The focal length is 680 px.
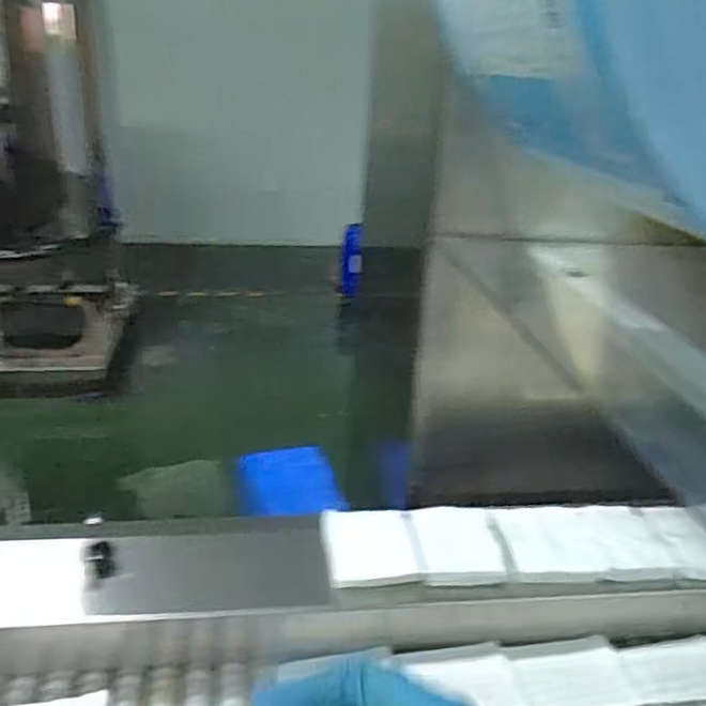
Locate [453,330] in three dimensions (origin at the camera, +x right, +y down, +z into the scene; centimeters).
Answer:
(10.4, -2.4, 70.8)

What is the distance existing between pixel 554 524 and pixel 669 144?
0.438m

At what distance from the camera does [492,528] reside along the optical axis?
2.018 feet

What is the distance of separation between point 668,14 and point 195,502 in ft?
6.587

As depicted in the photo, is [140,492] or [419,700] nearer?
[419,700]

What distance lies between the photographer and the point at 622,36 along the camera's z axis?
0.786 feet

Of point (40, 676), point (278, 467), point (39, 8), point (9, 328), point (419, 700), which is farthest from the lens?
point (9, 328)

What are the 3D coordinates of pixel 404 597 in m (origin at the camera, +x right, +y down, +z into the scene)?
(0.043, 0.202, 0.565)

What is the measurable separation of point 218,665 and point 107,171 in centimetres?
252.0

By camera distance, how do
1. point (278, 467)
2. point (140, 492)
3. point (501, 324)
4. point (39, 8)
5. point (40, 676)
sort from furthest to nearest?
point (39, 8)
point (140, 492)
point (278, 467)
point (501, 324)
point (40, 676)

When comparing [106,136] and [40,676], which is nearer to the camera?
[40,676]

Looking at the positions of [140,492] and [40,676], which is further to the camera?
[140,492]

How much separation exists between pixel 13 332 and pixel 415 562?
2.438 metres

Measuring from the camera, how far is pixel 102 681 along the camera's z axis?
0.533 metres

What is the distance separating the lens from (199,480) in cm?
208.0

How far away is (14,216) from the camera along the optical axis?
247.8 centimetres

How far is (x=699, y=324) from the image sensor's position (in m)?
0.663

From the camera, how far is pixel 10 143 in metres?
2.383

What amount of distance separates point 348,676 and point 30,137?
2.558 metres

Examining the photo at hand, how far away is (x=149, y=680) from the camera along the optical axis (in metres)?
0.538

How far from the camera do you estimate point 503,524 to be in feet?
2.035

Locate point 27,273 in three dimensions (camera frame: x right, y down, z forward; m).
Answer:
(-1.236, -0.302, 2.597)

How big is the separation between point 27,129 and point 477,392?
7.408ft
